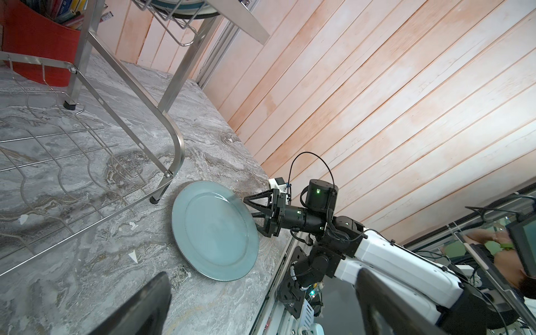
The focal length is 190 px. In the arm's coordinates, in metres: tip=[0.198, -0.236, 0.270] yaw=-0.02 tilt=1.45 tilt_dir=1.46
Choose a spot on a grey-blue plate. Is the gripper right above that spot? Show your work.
Grey-blue plate: at (213, 225)
Going straight down, the gripper lands: below the image
Error right in the image ~ 0.073 m
Error up in the image ~ 0.242 m
Image right, in the arm's axes = (cos(yaw), sin(yaw)) = (cos(-0.02), sin(-0.02)) = (1.000, -0.020)
Image up, in the arm's axes = (-sin(yaw), cos(yaw)) = (0.020, 1.000)
Move = error right * image right + error up * image up = 0.073 * (1.000, -0.020) + 0.242 * (0.020, 1.000) = (0.078, 0.241) m
New position = tip + move = (0.198, -0.236) + (0.078, 0.241) = (0.276, 0.005) m
Distance to move = sqrt(0.078**2 + 0.241**2) = 0.253 m
Lined up (within 0.02 m)? 0.253 >= 0.02, so no
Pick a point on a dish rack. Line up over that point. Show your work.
Dish rack: at (53, 141)
Going straight down, the gripper lands: below the image
Error right in the image ~ -0.234 m
Error up in the image ~ 0.234 m
Image right, in the arm's axes = (cos(yaw), sin(yaw)) = (cos(-0.02), sin(-0.02)) = (1.000, -0.020)
Image up, in the arm's axes = (-sin(yaw), cos(yaw)) = (0.020, 1.000)
Move = error right * image right + error up * image up = -0.234 * (1.000, -0.020) + 0.234 * (0.020, 1.000) = (-0.229, 0.239) m
New position = tip + move = (0.198, -0.236) + (-0.229, 0.239) = (-0.031, 0.003) m
Distance to move = sqrt((-0.229)**2 + 0.239**2) = 0.331 m
Lined up to begin with (within 0.02 m)? 0.331 >= 0.02, so no
